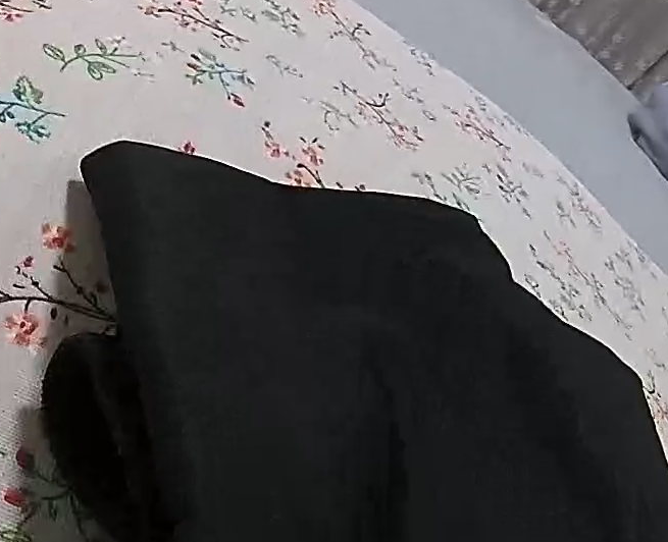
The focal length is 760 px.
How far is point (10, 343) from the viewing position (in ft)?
0.54

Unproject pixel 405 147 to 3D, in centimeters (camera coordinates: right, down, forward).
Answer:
(3.5, -6.2, 37.5)

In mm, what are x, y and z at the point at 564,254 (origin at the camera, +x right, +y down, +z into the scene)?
(131, -13, 428)

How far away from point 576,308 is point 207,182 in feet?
0.74

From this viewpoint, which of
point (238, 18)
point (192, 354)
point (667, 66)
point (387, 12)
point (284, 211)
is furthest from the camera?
point (667, 66)

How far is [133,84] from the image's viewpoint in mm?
263

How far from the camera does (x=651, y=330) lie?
0.45 meters

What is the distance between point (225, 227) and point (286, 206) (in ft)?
0.12

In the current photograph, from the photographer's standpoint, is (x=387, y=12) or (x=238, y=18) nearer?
(x=238, y=18)

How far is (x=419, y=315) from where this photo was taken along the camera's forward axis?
0.25 m

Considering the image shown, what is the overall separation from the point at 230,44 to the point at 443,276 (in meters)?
0.15

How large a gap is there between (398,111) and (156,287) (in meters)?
0.26

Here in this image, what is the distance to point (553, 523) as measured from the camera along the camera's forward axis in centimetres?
22.0

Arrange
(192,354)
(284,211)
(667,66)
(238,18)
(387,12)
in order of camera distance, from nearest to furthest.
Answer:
1. (192,354)
2. (284,211)
3. (238,18)
4. (387,12)
5. (667,66)

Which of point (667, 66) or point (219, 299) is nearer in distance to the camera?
point (219, 299)

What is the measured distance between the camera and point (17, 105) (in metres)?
0.22

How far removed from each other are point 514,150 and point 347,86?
15.4 cm

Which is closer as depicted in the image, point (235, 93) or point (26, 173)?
point (26, 173)

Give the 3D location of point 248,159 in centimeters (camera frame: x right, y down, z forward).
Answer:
(-3.1, -4.1, 27.6)

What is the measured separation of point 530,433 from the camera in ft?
0.81

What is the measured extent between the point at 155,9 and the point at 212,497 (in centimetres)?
24.4

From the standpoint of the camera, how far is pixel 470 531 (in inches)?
7.76

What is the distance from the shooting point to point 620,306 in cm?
44.0
